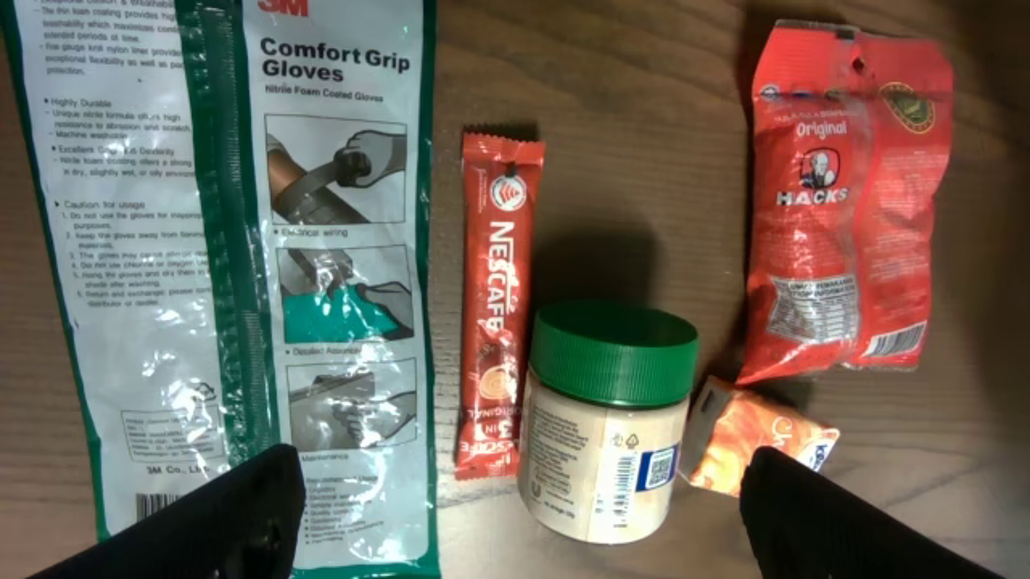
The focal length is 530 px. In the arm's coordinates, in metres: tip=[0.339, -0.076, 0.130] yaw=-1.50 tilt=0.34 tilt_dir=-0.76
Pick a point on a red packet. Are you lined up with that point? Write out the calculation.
Red packet: at (502, 161)
Going straight down, the gripper lands at: (435, 295)
Gap right in the picture ≈ 0.027 m
Gap up in the picture ≈ 0.056 m
Picture right, in the arm's axes = (cos(yaw), sin(yaw)) = (cos(-1.50), sin(-1.50)) = (0.071, -0.997)
Picture up, in the arm's axes = (-sin(yaw), cos(yaw)) = (0.997, 0.071)
Move = gap right × picture right + gap up × picture up = 0.027 × (0.071, -0.997) + 0.056 × (0.997, 0.071) = (0.058, -0.023) m
Goal = tip + move = (0.339, -0.076) + (0.058, -0.023) = (0.397, -0.099) m
Distance to move = √(0.058² + (-0.023)²) = 0.062 m
Lined up (within 0.02 m)? 0.062 ≥ 0.02, so no
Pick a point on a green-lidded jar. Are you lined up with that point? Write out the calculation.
Green-lidded jar: at (613, 354)
Going straight down, the gripper lands at: (435, 295)
Gap right in the picture ≈ 0.055 m
Gap up in the picture ≈ -0.009 m
Picture right, in the arm's axes = (cos(yaw), sin(yaw)) = (cos(-1.50), sin(-1.50)) = (0.071, -0.997)
Picture up, in the arm's axes = (-sin(yaw), cos(yaw)) = (0.997, 0.071)
Move = gap right × picture right + gap up × picture up = 0.055 × (0.071, -0.997) + (-0.009) × (0.997, 0.071) = (-0.005, -0.055) m
Goal = tip + move = (0.339, -0.076) + (-0.005, -0.055) = (0.334, -0.131) m
Distance to move = √((-0.005)² + (-0.055)²) = 0.055 m
Lined up (within 0.02 m)? 0.055 ≥ 0.02, so no
